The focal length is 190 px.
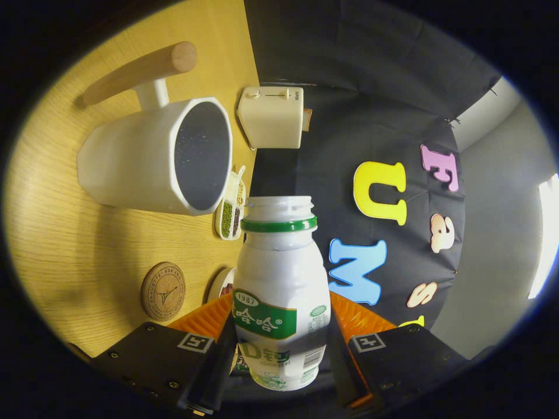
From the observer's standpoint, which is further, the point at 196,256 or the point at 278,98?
the point at 278,98

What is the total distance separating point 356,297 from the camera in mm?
688

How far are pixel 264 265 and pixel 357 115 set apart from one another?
900mm

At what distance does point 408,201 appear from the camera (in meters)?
0.701

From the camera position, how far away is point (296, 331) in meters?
0.078

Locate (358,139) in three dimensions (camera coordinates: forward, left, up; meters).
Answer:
(0.717, -0.334, 0.348)

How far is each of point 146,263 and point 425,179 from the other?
1.020 metres

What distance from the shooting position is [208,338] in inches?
2.55

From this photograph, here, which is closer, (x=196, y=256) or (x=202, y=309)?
(x=202, y=309)

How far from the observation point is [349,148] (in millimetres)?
717

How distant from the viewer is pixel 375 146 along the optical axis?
71.4cm

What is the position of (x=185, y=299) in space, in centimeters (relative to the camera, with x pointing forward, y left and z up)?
(23.1, 14.2, -15.4)

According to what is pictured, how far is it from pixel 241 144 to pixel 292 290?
19.65 inches

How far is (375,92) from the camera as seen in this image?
0.681m

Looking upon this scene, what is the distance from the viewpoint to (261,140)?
487 mm

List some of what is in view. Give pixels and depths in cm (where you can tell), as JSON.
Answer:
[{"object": "coaster", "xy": [164, 290], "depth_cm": 17.6}, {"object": "desk", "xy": [82, 244]}, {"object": "bottle", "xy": [280, 279], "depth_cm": 8.1}, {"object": "cup", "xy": [158, 157]}]

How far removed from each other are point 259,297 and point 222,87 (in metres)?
0.417

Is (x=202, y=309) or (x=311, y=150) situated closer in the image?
(x=202, y=309)
